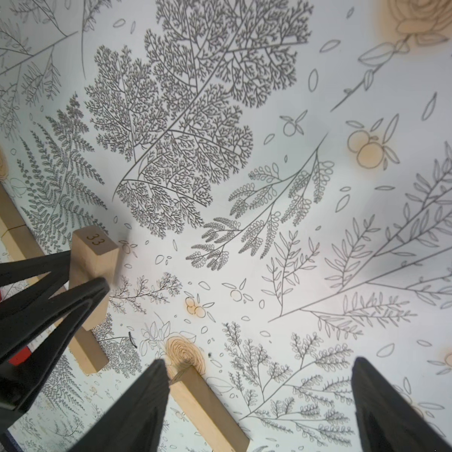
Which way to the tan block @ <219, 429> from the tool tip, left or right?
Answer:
Left
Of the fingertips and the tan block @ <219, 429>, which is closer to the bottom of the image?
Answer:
The tan block @ <219, 429>
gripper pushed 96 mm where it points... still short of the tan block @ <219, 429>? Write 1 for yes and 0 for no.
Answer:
0
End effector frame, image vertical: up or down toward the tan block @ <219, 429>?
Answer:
Down
